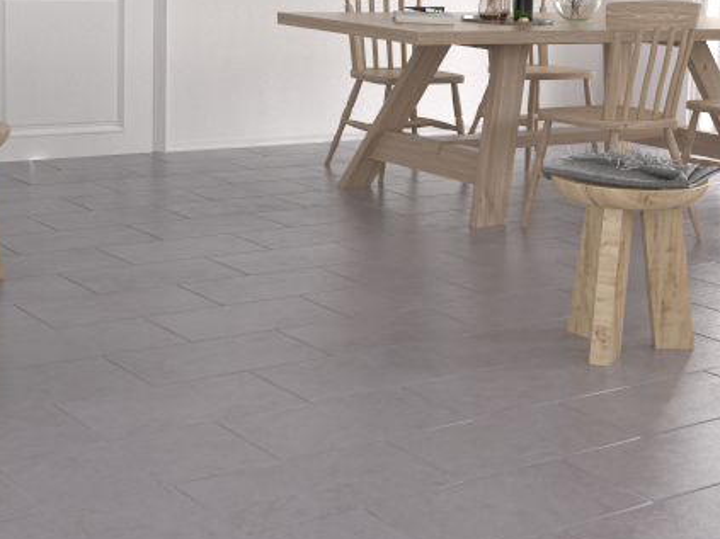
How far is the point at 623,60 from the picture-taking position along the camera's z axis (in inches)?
275

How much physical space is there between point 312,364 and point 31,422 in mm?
756

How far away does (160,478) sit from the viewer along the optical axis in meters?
3.17

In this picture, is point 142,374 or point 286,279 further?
point 286,279

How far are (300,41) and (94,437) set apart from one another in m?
4.50

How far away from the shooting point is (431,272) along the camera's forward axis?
498cm

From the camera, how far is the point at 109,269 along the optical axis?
4954 millimetres

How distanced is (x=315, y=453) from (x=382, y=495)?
0.28 metres

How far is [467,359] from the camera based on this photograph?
13.2ft

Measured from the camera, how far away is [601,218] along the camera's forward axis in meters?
4.12

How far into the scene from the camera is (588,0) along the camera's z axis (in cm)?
629

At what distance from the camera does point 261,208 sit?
6.02 meters

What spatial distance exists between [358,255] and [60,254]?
98 centimetres

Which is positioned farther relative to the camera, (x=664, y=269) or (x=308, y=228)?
(x=308, y=228)

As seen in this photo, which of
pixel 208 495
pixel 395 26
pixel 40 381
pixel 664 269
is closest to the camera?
pixel 208 495

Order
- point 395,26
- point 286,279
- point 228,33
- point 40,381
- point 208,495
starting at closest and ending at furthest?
1. point 208,495
2. point 40,381
3. point 286,279
4. point 395,26
5. point 228,33

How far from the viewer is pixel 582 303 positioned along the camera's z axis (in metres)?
4.23

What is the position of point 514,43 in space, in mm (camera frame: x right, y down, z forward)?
(582, -856, 5656)

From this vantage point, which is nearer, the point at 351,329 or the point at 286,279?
the point at 351,329

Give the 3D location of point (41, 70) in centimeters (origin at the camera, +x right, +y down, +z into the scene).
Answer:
(-141, -90, 696)

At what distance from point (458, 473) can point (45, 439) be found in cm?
90

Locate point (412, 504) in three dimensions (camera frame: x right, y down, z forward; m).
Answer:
(0.11, 0.46, 3.03)

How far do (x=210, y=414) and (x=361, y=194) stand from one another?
2897 mm
